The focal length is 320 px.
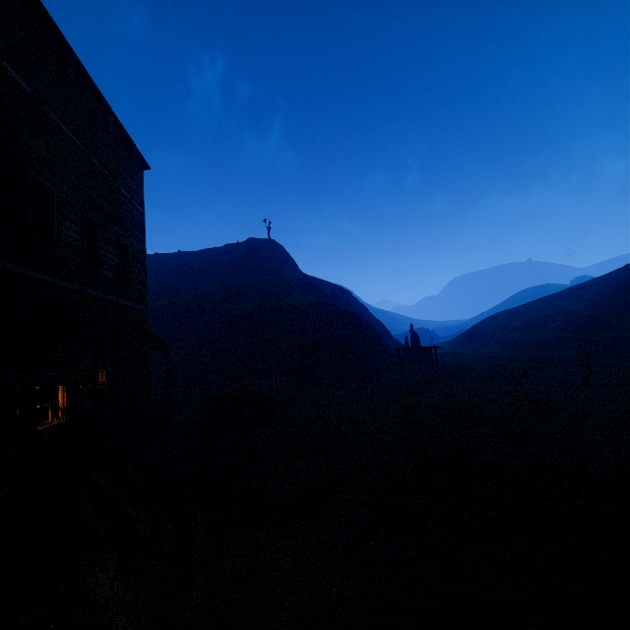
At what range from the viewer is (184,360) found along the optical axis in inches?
888

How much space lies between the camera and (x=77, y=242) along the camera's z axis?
26.7 feet

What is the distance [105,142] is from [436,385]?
743 inches

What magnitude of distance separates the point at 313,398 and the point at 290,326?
11.1 meters

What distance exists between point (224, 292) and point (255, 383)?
61.0 ft

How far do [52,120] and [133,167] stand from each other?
16.2 ft

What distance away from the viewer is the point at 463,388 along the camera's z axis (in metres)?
16.8

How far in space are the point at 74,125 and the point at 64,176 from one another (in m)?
1.74

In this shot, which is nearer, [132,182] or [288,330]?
[132,182]

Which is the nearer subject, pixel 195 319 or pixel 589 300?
pixel 195 319

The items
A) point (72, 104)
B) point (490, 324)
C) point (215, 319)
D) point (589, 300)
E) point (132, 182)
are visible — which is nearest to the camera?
point (72, 104)

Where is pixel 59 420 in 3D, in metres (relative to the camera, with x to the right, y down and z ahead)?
(-5.60, 2.32, 6.90)

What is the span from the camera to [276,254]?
4972 cm

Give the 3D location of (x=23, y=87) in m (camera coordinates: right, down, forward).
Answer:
(-6.12, -4.78, 6.60)

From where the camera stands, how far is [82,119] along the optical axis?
28.8 feet

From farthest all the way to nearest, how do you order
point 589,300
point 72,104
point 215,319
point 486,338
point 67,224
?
point 486,338, point 589,300, point 215,319, point 72,104, point 67,224

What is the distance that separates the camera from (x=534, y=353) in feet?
96.4

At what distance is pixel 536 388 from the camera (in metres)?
15.1

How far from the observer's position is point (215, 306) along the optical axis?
3167 centimetres

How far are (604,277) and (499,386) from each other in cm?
4451

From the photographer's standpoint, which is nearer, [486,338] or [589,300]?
[589,300]

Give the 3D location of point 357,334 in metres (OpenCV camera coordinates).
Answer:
(3.73, 1.67, 27.47)

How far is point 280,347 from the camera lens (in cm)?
2312
